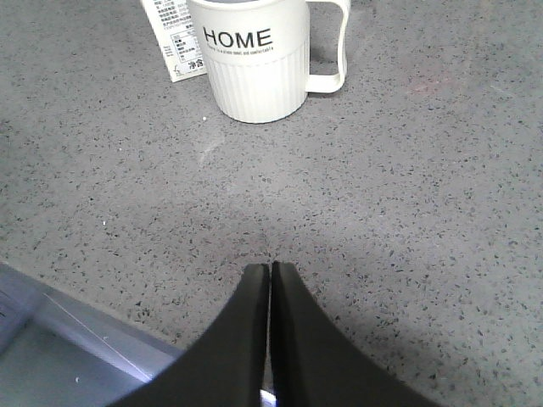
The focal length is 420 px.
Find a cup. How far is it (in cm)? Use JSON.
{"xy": [253, 42], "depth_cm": 26.3}
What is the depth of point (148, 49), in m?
0.40
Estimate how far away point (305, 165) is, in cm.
29.0
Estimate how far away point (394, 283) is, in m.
0.23
